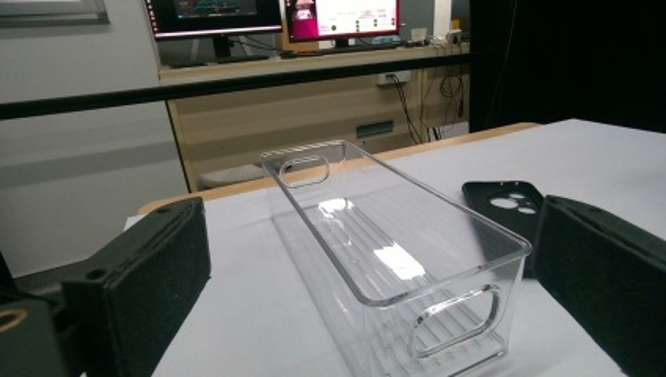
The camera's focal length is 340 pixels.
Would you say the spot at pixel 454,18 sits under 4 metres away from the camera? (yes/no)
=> yes
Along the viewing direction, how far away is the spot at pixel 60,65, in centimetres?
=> 111.3 centimetres
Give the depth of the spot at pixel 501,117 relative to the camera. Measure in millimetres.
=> 1531 millimetres
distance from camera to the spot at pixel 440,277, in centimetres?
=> 26.1 centimetres
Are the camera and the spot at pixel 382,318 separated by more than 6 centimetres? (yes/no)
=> yes
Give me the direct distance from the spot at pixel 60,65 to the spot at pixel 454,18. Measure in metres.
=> 2.184 metres
